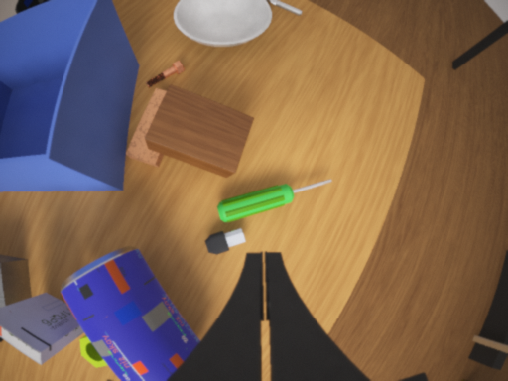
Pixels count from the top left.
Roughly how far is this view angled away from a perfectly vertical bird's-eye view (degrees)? 11 deg
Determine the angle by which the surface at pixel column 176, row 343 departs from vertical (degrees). 34 deg
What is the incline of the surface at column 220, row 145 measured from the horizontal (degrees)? 12 deg
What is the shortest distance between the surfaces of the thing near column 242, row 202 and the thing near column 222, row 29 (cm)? 14.2 cm
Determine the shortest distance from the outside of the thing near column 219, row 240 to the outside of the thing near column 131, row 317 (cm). 4.8 cm
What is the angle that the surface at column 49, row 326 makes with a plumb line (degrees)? 0 deg
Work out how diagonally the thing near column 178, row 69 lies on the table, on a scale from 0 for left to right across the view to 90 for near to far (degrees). 36 deg
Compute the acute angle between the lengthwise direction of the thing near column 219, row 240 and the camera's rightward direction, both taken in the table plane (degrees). 19 deg
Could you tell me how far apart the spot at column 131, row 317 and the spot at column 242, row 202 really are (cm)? 12.1 cm
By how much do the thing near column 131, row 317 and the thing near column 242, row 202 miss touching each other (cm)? 7.0 cm
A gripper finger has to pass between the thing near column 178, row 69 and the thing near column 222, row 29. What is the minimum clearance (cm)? 2.5 cm
